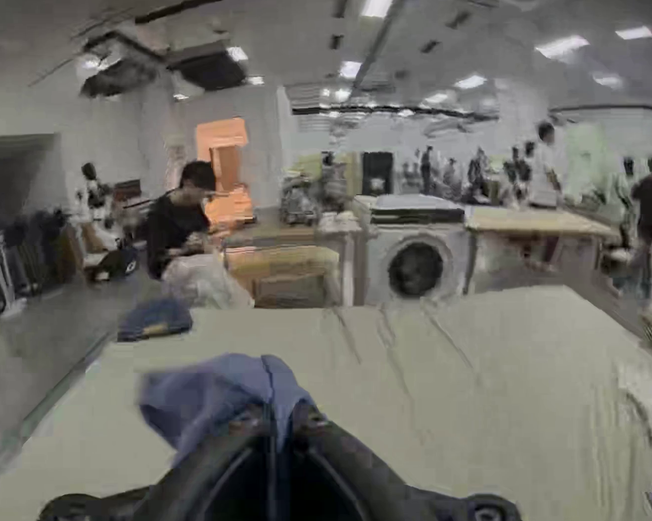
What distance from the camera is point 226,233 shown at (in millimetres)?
1564

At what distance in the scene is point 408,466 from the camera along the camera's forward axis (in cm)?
41.4

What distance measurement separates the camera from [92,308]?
7.330ft

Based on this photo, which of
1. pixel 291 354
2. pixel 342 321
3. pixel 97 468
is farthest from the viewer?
pixel 342 321

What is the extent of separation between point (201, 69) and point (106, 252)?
379.4 cm

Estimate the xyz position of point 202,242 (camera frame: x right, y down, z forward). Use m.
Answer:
(-0.711, -0.114, 1.535)

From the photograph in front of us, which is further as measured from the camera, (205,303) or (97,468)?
(205,303)

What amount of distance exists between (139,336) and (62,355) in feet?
5.818

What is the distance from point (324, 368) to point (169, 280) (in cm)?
123.2

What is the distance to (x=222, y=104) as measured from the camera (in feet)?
17.811

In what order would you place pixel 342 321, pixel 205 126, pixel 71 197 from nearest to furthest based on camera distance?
1. pixel 342 321
2. pixel 71 197
3. pixel 205 126

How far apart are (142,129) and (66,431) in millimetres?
6334

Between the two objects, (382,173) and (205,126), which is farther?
(382,173)

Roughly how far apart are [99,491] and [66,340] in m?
2.364

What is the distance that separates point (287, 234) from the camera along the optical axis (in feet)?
5.088

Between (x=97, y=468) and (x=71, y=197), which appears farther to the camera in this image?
(x=71, y=197)

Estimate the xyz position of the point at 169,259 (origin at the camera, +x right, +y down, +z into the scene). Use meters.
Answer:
(-0.915, -0.015, 1.496)

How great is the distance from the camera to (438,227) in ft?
4.956

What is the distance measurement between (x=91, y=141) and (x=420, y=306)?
220.33 inches

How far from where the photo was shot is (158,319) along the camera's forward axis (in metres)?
0.822

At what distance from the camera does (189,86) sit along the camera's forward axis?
16.994 ft

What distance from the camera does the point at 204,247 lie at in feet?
5.092

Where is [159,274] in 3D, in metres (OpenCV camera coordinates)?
(-1.006, 0.076, 1.515)
